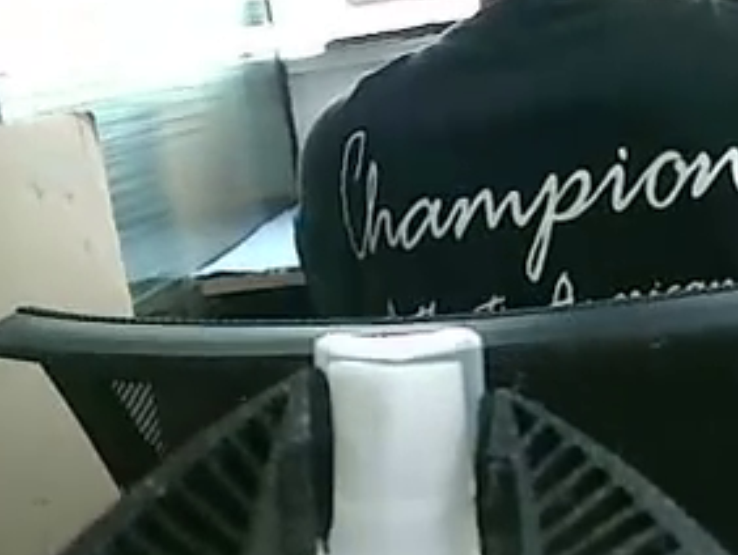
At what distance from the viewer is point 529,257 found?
26.82 inches

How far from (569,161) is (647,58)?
0.248 feet

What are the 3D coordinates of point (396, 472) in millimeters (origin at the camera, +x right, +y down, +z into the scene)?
(3, 23, 137)

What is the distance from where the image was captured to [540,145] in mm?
678

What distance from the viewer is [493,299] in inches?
27.16

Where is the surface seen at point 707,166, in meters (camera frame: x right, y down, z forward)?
(0.191, -0.063, 0.652)

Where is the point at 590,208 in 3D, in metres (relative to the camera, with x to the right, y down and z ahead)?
(0.126, -0.040, 0.667)

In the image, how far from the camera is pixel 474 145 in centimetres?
69.3

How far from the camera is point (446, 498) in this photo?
137 millimetres

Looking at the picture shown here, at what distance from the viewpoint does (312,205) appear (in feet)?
2.54

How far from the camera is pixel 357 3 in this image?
6.498 feet

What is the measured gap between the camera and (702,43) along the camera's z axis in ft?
2.20

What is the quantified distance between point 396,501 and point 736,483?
0.42 m

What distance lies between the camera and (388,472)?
0.448 ft
